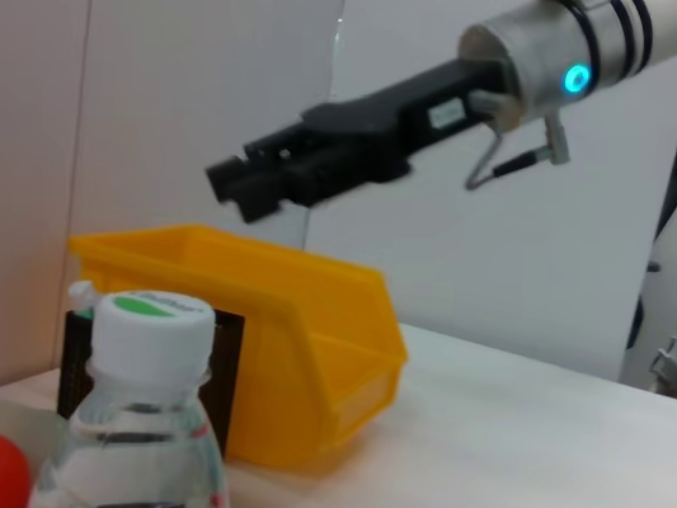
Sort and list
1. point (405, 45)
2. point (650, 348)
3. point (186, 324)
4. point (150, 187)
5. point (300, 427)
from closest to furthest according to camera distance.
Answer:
point (186, 324), point (300, 427), point (150, 187), point (405, 45), point (650, 348)

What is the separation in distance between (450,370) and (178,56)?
1.301ft

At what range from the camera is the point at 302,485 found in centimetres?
49.8

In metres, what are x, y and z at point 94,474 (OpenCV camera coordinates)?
(-0.065, 0.059, 0.208)

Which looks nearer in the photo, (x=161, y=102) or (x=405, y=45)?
(x=161, y=102)

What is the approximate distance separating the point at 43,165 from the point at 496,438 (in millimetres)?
406

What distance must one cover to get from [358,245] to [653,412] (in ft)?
1.249

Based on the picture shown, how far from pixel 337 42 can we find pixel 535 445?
526 millimetres

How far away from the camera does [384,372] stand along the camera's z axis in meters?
0.557

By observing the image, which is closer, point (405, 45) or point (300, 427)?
point (300, 427)

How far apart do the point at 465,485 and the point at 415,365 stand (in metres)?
0.248

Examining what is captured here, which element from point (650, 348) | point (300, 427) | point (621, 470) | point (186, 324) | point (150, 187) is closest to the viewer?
point (186, 324)

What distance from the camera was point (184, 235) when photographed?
2.136ft

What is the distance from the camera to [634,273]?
2.813 feet

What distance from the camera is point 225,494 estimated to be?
0.770ft

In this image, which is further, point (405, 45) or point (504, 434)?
point (405, 45)

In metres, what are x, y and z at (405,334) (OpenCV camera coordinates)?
(0.077, 0.092, 0.880)

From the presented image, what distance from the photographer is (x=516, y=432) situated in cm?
64.7

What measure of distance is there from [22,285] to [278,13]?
38.8 cm

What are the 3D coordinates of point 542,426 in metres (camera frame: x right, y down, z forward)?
(0.177, 0.149, 0.669)

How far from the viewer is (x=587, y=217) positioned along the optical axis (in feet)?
2.834

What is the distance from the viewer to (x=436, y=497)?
1.677 ft

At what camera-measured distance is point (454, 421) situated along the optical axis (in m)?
0.647
